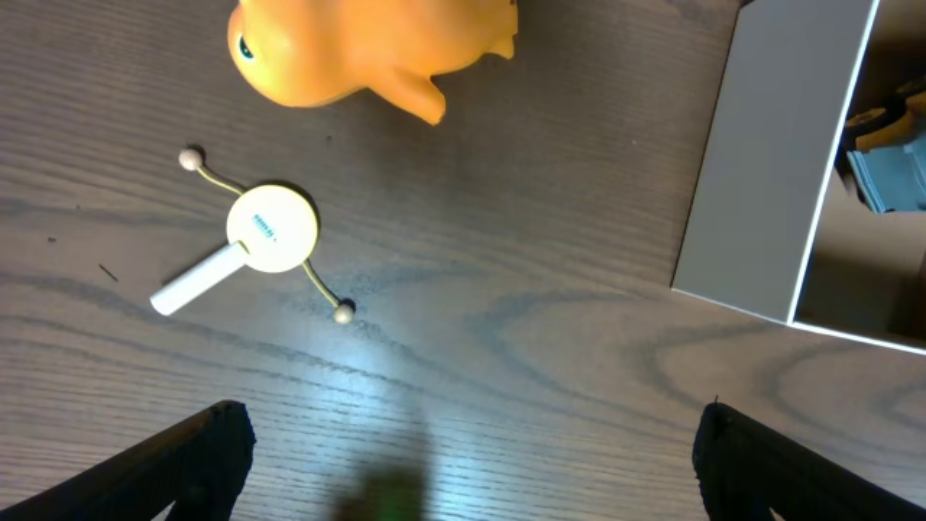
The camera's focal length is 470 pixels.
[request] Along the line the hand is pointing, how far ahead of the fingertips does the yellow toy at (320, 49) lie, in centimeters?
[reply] 16.3 centimeters or so.
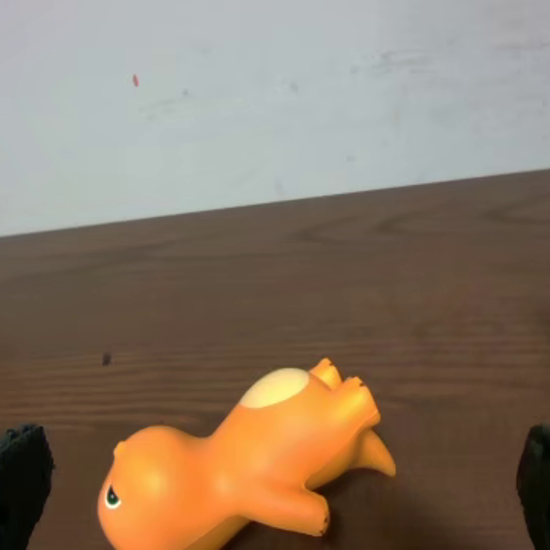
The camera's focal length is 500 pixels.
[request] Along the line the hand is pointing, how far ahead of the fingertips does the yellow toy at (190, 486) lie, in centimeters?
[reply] 8.4 centimeters or so.
